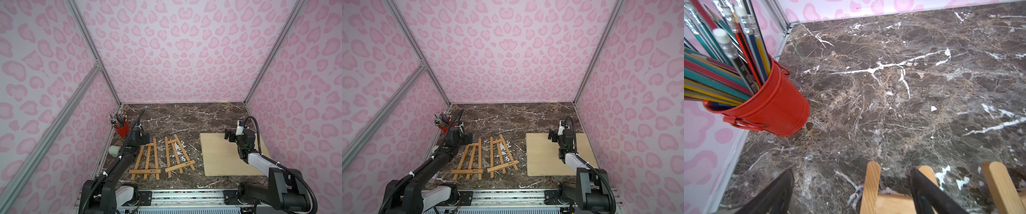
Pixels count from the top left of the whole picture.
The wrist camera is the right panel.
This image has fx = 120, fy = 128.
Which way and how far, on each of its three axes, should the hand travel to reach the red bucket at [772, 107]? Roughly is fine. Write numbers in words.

left eleven centimetres, up one centimetre, forward nine centimetres

